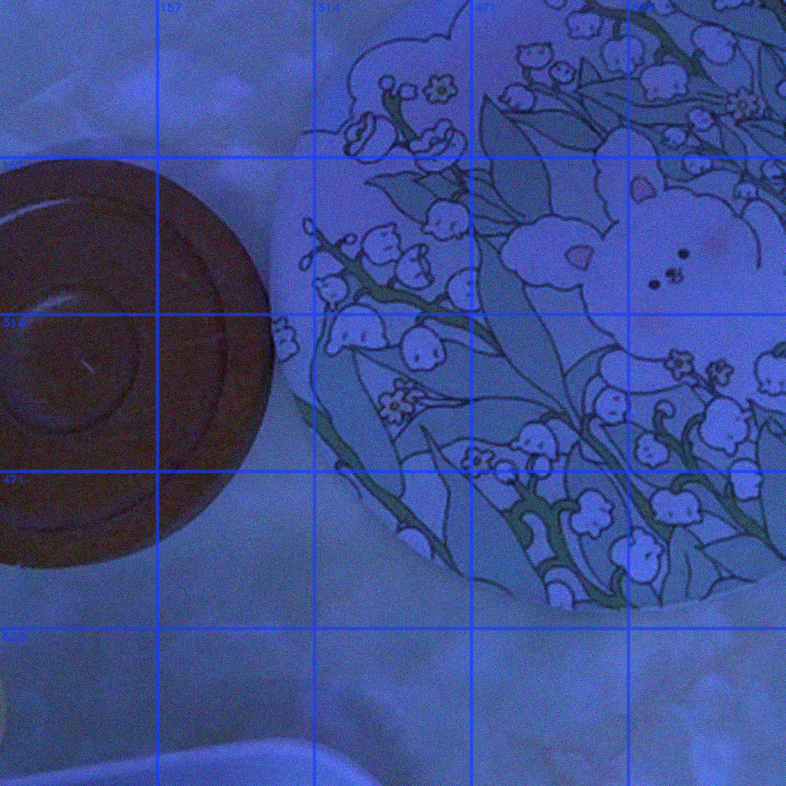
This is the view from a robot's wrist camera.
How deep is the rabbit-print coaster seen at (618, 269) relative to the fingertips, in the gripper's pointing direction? Approximately 14.6 centimetres.
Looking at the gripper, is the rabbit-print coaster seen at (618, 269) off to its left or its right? Right.
